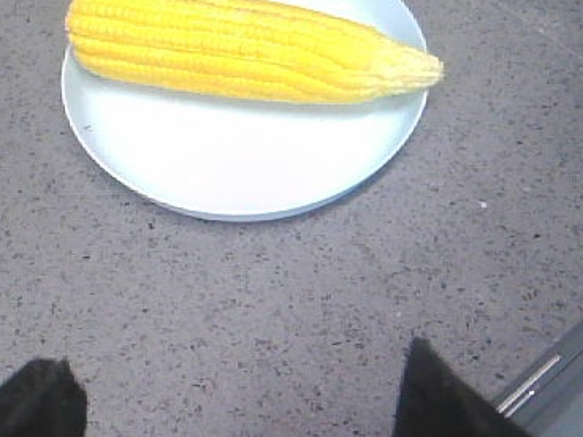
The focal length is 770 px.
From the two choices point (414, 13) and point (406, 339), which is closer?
point (406, 339)

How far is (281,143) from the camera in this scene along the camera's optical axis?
385 millimetres

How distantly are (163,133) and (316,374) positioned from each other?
146mm

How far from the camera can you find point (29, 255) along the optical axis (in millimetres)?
351

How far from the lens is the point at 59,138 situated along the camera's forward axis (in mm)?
390

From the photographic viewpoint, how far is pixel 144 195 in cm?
34.7

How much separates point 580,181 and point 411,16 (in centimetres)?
11.8

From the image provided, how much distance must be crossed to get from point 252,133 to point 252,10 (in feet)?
0.193

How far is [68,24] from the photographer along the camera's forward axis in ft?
1.226

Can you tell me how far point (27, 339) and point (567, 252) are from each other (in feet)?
0.790

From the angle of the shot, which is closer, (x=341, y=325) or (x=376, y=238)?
(x=341, y=325)

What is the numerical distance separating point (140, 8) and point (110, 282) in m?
0.131

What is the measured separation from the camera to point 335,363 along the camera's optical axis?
12.78 inches

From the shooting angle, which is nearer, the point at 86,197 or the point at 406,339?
the point at 406,339

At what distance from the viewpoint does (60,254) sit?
0.352m

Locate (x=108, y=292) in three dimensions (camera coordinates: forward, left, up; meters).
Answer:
(0.342, 0.082, -0.033)

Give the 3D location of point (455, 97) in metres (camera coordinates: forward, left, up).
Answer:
(0.407, -0.083, 0.062)

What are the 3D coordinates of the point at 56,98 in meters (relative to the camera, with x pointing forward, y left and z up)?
(0.405, 0.124, 0.063)

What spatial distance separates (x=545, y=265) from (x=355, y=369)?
9.9 centimetres

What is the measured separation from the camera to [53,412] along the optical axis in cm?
10.4

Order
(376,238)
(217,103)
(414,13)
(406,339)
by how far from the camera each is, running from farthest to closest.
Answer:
1. (414,13)
2. (217,103)
3. (376,238)
4. (406,339)

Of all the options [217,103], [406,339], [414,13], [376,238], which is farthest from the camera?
[414,13]

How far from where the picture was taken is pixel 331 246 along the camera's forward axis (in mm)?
356
